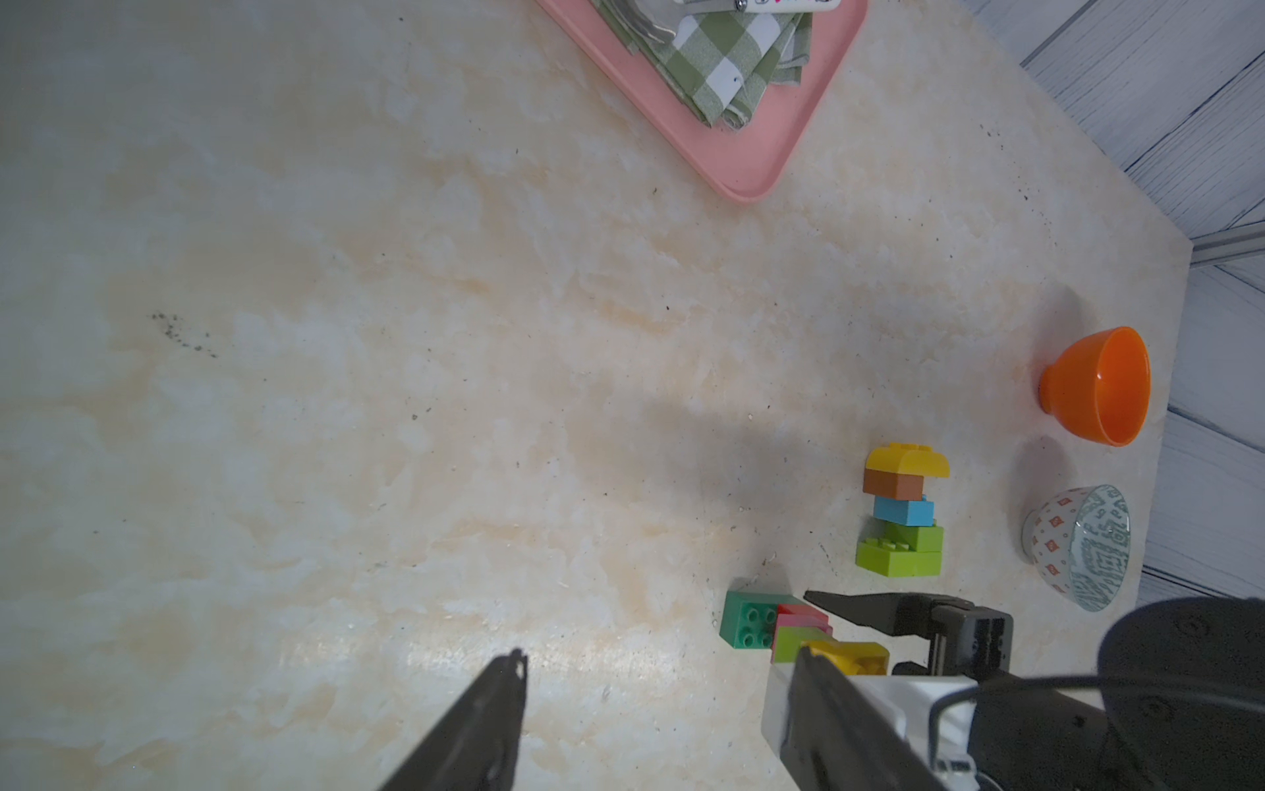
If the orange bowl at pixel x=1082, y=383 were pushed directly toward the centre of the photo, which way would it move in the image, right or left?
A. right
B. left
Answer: B. left
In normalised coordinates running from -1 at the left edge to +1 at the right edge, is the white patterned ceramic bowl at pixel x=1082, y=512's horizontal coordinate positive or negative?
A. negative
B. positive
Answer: B. positive
